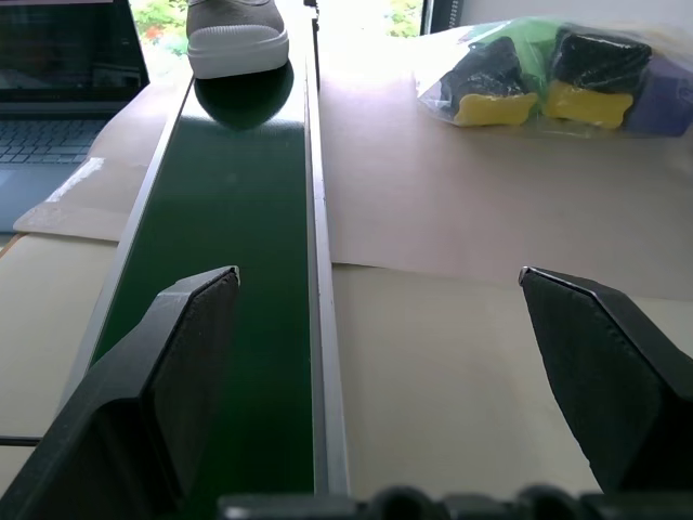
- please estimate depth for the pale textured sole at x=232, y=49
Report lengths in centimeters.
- 27.8 cm
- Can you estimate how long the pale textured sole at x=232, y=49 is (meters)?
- 0.066 m
